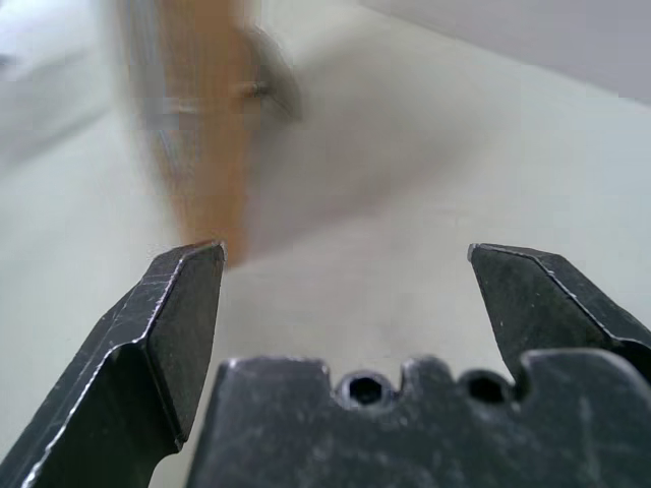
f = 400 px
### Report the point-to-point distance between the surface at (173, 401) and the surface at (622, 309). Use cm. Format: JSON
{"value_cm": 7.4}

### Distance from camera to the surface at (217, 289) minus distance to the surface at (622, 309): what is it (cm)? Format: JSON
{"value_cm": 2.9}

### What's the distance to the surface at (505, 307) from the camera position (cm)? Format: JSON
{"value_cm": 8.7}

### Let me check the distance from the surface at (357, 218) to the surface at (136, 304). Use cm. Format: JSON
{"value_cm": 13.3}

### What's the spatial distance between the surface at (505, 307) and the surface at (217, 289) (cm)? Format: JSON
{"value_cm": 6.4}

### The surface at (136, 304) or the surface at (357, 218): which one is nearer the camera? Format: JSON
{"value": "surface at (136, 304)"}

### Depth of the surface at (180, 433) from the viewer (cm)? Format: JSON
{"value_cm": 6.6}

